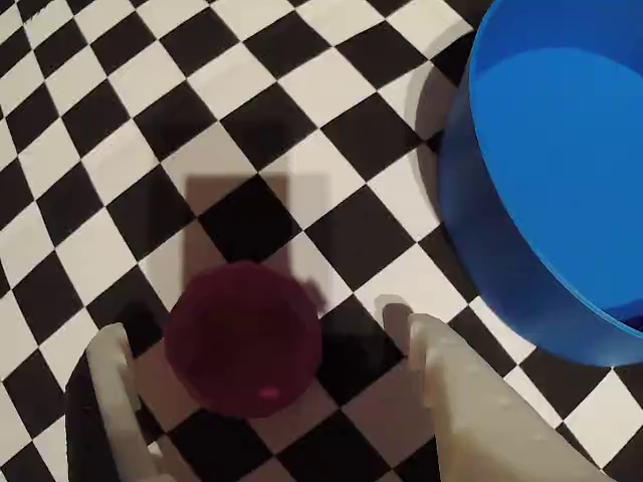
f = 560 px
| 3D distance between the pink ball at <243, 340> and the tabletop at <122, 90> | 9.6 centimetres |
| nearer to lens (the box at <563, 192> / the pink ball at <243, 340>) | The pink ball |
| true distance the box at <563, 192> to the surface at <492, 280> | 4.1 centimetres |
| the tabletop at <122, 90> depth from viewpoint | 15.0 centimetres |
